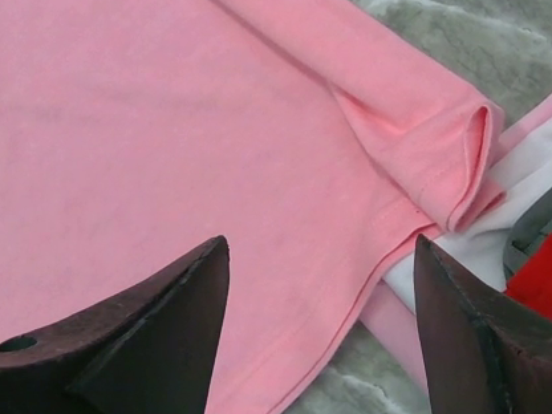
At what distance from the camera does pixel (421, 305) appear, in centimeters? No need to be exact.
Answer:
13 centimeters
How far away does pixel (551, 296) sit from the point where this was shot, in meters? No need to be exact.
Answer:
0.15 meters
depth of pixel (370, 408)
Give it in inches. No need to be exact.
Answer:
10 inches
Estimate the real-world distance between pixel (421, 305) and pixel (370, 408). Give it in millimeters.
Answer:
133 millimeters
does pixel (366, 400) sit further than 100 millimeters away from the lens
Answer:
yep
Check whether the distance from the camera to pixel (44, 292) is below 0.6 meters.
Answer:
yep
